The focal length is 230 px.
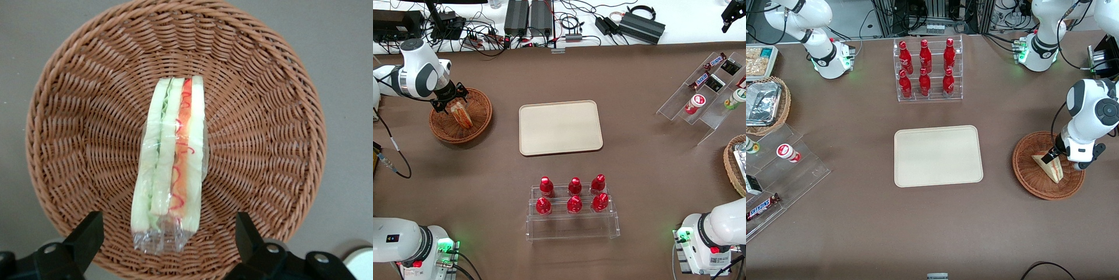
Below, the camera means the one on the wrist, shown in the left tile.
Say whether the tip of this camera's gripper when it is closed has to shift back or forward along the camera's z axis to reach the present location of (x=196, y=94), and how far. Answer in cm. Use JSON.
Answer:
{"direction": "forward", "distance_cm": 4.6}

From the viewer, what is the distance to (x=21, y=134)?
0.271 m

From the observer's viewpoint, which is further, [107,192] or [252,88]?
[107,192]

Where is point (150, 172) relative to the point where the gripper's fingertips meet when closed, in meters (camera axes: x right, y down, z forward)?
(-0.016, -0.030, 0.006)

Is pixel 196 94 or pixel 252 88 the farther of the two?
pixel 252 88

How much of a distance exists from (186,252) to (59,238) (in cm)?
16.8

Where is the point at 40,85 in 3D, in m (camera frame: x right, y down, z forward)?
(-0.138, -0.054, 0.210)

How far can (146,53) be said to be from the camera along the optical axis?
0.801ft

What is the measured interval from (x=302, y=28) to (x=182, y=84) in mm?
155

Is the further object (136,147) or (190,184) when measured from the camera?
(136,147)

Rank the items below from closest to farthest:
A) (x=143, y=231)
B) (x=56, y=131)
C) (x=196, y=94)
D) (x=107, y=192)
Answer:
(x=143, y=231) < (x=196, y=94) < (x=56, y=131) < (x=107, y=192)

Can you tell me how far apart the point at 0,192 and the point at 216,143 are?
0.277 m

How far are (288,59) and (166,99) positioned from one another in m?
0.117

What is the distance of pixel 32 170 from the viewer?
0.227 meters

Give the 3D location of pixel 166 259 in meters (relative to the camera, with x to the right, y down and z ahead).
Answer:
(-0.025, 0.134, 0.259)

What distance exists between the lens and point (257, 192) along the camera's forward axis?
269 mm

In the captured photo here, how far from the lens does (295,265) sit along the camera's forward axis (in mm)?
100

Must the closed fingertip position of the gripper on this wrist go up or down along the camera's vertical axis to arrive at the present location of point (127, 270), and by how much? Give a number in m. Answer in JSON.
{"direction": "down", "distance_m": 0.085}

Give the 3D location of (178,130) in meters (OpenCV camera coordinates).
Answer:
(-0.008, -0.010, 0.187)

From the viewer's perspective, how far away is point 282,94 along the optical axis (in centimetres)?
22.5

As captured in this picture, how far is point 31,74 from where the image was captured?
25.9 cm

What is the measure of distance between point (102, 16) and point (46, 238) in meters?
0.278

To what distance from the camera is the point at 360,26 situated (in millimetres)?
250

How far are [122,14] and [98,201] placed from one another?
203 mm

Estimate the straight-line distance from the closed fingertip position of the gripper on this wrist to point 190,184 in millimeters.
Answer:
26

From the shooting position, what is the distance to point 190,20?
0.206 m

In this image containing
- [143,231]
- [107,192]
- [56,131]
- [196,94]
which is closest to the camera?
[143,231]
